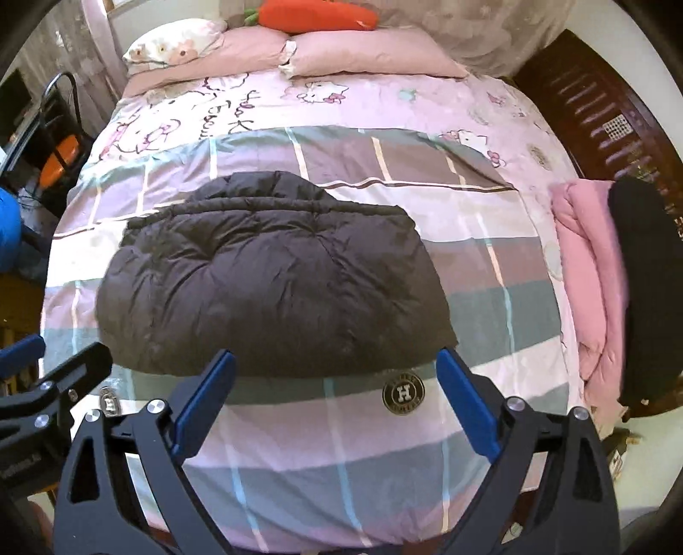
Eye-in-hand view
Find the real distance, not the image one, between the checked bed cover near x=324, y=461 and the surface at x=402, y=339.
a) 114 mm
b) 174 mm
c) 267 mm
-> c)
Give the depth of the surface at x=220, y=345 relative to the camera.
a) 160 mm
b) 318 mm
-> b)
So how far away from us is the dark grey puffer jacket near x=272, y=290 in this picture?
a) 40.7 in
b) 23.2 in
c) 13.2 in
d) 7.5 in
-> c)
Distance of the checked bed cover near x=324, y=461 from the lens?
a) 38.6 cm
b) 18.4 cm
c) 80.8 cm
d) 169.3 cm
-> a)
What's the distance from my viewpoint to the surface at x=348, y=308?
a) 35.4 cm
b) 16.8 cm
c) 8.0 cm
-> a)
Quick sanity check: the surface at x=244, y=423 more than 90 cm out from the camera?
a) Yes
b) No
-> b)
